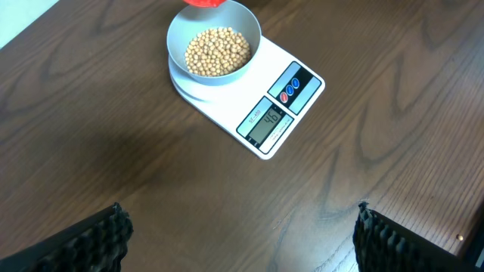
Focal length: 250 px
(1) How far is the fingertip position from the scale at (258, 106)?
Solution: 26.5 centimetres
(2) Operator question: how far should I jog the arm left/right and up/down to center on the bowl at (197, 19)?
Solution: 6.4 centimetres to the left, 6.9 centimetres up
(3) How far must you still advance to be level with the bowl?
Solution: 30.4 centimetres
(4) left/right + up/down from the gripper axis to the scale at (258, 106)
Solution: 2.0 centimetres to the right, 4.3 centimetres down
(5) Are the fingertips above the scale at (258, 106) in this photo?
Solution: no
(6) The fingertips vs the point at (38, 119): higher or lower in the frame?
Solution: lower
